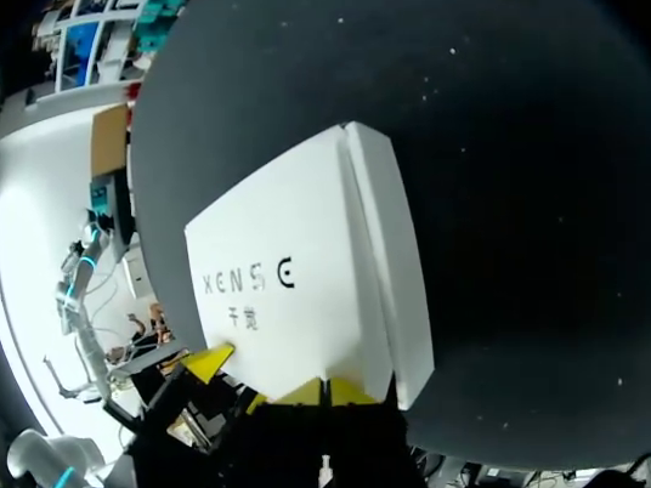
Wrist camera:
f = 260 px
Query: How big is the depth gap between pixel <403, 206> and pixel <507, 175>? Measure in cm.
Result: 3.0 cm.
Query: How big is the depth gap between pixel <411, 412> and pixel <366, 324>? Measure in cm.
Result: 5.2 cm.
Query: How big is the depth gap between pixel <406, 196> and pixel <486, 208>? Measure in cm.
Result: 2.6 cm.
